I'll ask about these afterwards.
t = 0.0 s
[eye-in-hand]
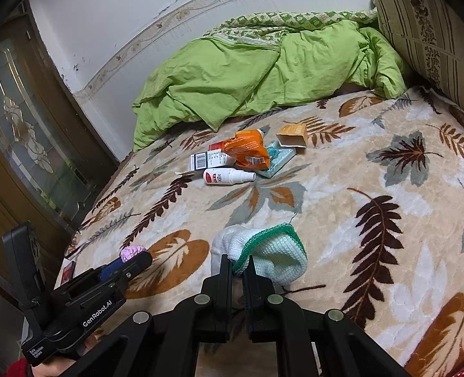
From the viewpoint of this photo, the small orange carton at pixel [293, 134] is 303 millimetres away.
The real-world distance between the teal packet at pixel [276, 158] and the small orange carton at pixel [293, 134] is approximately 48 millimetres.
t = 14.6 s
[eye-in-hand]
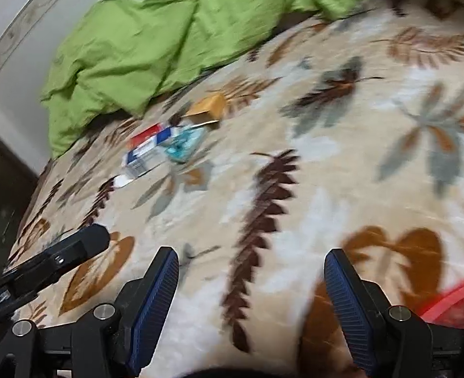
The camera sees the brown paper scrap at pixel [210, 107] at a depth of 466 millimetres.
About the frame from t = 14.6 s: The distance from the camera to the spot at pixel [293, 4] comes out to 628 millimetres.
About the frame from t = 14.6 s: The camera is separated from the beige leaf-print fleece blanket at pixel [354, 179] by 273 millimetres.
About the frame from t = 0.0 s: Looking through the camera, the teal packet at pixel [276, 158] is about 316 millimetres away.
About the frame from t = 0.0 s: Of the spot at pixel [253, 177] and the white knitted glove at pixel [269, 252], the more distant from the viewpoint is the spot at pixel [253, 177].
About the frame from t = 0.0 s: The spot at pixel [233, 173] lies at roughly 337 millimetres from the camera.
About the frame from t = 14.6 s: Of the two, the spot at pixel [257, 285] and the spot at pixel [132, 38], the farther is the spot at pixel [132, 38].
